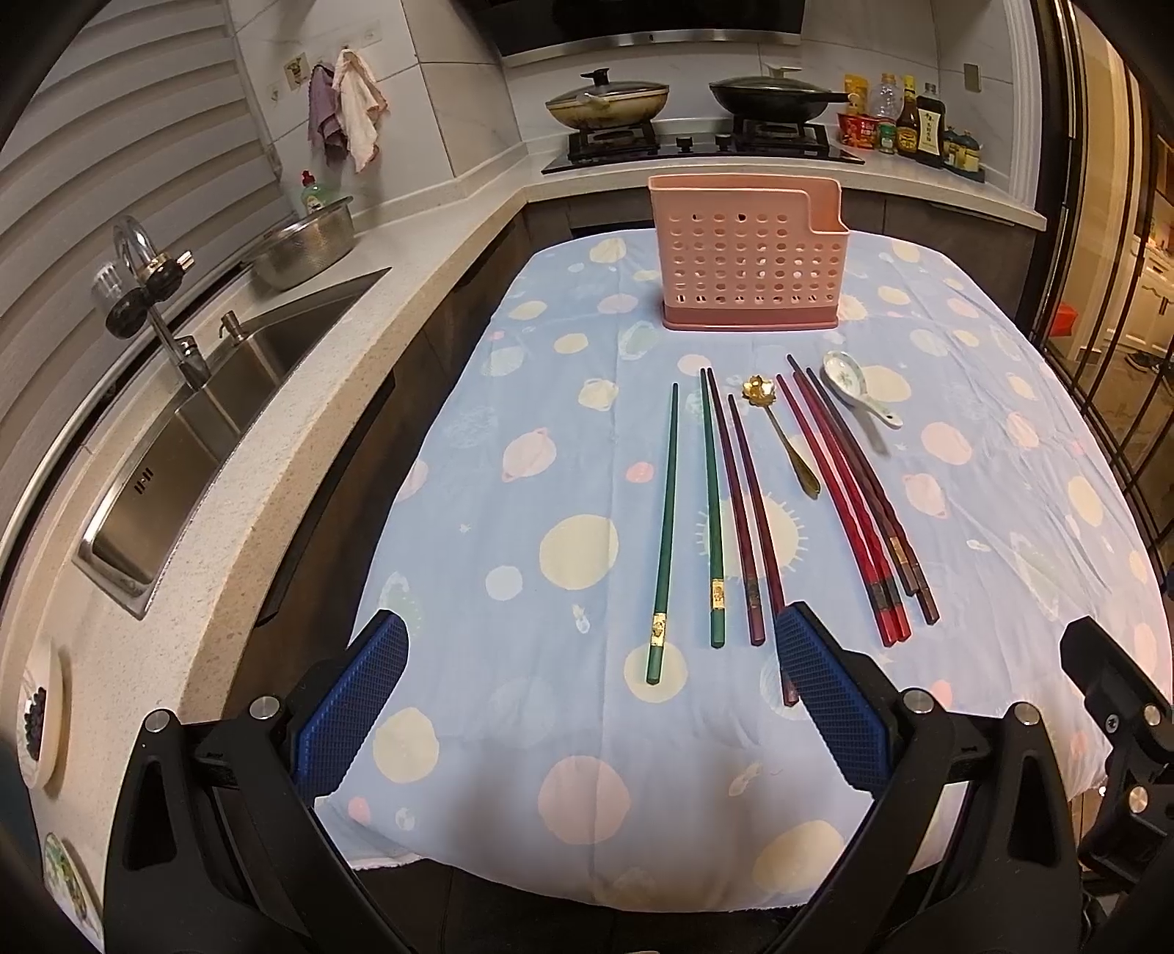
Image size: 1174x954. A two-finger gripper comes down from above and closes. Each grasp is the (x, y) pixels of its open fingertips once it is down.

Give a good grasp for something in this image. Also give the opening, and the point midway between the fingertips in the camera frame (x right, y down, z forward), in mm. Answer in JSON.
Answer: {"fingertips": [[731, 389], [785, 396]], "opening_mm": 45, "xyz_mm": [136, -67, 340]}

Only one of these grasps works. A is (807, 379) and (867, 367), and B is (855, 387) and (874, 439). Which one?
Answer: A

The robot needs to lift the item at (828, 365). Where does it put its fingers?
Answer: [[826, 393], [875, 383]]

